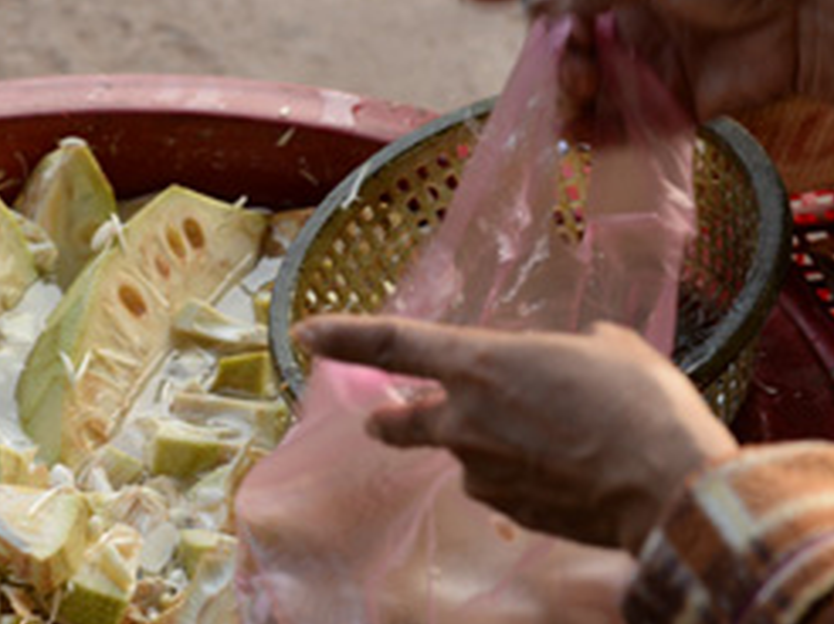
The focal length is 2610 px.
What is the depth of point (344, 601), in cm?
101.0
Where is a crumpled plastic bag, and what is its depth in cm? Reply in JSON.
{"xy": [405, 517], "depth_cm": 100.7}
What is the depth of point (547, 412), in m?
0.88
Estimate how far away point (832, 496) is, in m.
0.84
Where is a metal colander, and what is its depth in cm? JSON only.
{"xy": [425, 191], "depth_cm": 120.2}
